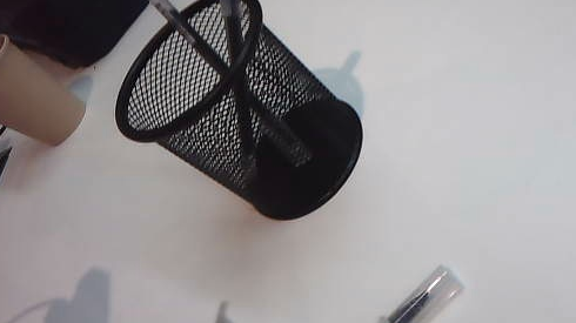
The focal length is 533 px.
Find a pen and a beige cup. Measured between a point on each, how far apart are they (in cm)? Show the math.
Pen: at (408, 322), depth ≈ 22.7 cm
Beige cup: at (23, 94), depth ≈ 47.7 cm
Offset in the image plane ≈ 33.5 cm
Depth offset = 47.7 - 22.7 = 25.0 cm
Distance = sqrt(offset in the image plane^2 + depth offset^2) = sqrt(33.5^2 + 25.0^2) = 41.8 cm
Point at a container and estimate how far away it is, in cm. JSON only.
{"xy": [235, 112], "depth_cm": 24.1}
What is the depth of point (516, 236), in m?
0.223
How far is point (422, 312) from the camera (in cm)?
22.7
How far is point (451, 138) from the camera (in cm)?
27.0
